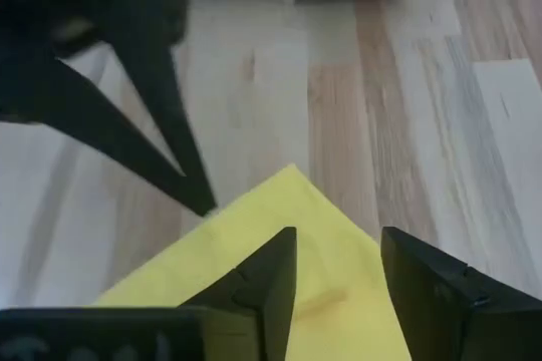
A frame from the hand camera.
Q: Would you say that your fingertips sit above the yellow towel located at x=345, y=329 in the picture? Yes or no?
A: Yes.
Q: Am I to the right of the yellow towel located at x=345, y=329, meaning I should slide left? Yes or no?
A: no
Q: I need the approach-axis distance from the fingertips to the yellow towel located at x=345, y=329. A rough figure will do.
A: 5cm more.
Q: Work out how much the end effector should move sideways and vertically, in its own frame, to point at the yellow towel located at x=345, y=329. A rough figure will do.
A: Move 1cm right and 9cm down.
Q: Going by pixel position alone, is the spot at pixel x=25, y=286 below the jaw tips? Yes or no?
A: Yes.
